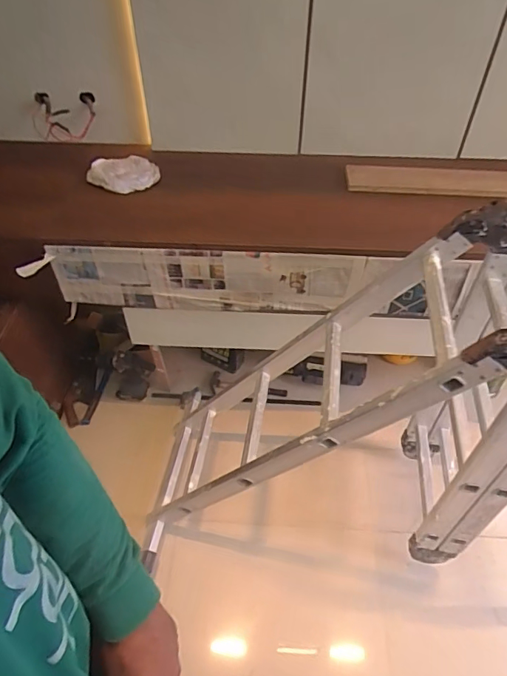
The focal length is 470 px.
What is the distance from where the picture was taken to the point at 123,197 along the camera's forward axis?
121.6 centimetres

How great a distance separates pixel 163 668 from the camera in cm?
48.1

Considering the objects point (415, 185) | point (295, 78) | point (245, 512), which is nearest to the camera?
point (295, 78)

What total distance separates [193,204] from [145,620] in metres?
0.98

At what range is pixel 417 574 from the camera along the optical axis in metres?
1.34

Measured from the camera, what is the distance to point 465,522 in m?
1.09

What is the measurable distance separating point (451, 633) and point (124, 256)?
1.31m

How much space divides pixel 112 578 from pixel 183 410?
119.2 cm

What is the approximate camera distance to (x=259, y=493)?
1473 millimetres

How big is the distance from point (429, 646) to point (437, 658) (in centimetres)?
3.0

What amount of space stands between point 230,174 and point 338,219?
364mm

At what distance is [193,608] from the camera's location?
1.32 metres

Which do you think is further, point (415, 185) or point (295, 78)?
point (415, 185)

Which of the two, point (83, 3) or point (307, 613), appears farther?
point (307, 613)

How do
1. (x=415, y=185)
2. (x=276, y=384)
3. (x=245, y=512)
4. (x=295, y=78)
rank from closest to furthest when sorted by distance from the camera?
1. (x=295, y=78)
2. (x=415, y=185)
3. (x=245, y=512)
4. (x=276, y=384)

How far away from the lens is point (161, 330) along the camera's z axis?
1408 millimetres

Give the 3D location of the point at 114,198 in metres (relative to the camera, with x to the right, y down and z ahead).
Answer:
(-0.365, -0.367, 1.227)

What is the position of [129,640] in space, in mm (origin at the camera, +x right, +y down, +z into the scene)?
(-122, 299, 461)

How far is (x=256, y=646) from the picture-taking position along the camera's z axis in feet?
4.13

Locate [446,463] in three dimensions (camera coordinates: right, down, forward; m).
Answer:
(0.580, 0.378, 1.405)

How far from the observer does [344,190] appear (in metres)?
1.24

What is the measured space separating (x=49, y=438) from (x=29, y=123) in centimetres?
122.3
